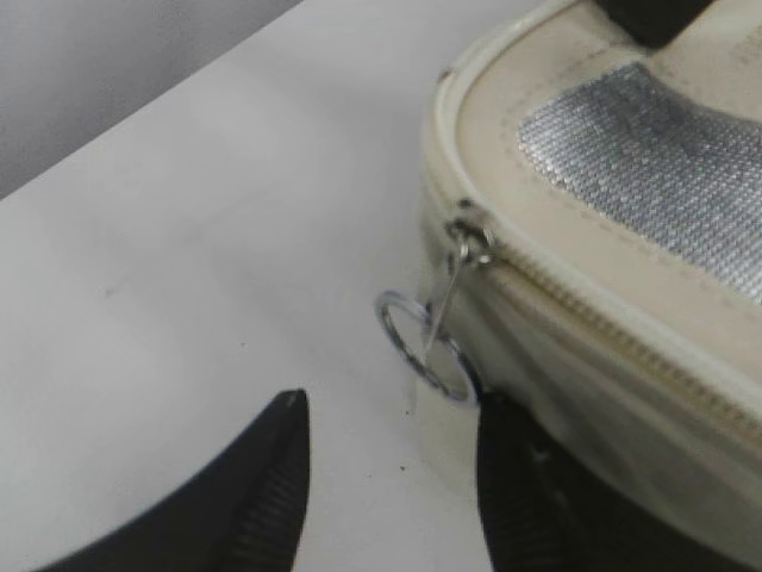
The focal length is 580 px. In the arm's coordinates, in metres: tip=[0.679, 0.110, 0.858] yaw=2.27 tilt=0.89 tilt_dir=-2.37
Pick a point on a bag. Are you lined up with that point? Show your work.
Bag: pixel (591, 207)
Going straight down, the gripper lands at: (414, 504)
Gap right in the picture ≈ 0.035 m
Gap up in the picture ≈ 0.028 m
Picture right, in the arm's axes = (cos(yaw), sin(yaw)) = (cos(2.27), sin(2.27)) = (-0.644, 0.765)
Picture up, in the arm's axes = (-sin(yaw), cos(yaw)) = (-0.765, -0.644)
Move = gap right × picture right + gap up × picture up = 0.035 × (-0.644, 0.765) + 0.028 × (-0.765, -0.644) = (-0.044, 0.009) m
Target = tip + move = (0.679, 0.110) + (-0.044, 0.009) = (0.635, 0.119) m
Distance to move = √((-0.044)² + 0.009²) = 0.045 m
Lined up (within 0.02 m)? 0.045 ≥ 0.02, so no
